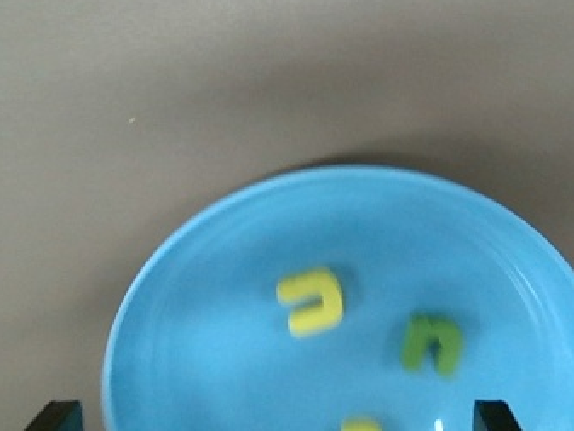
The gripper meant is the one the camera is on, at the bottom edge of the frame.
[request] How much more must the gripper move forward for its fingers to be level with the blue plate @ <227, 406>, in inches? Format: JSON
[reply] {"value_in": 4.3}
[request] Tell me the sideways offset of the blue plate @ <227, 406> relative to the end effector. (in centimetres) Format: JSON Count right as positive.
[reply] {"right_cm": -3.0}
